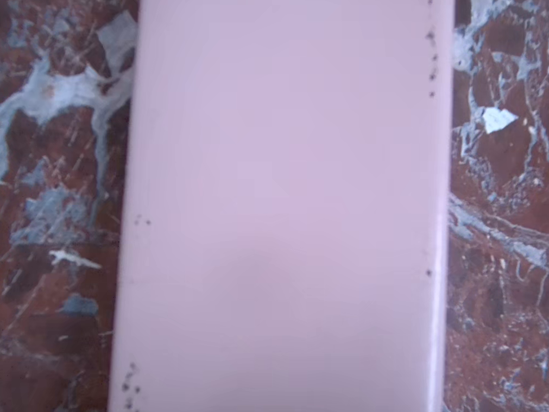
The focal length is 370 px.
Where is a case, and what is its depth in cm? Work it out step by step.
Pixel: (281, 217)
Edges: (123, 221), (447, 232)
Apparent size = √((447 - 123)² + (232 - 221)²) = 324 px
True size ≈ 7.1 cm
Depth = focal length × true size / apparent size = 370 × 7.1 / 324 = 8.1 cm
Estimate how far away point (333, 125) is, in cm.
8.2
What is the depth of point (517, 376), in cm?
13.9
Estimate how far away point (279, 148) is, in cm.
8.1
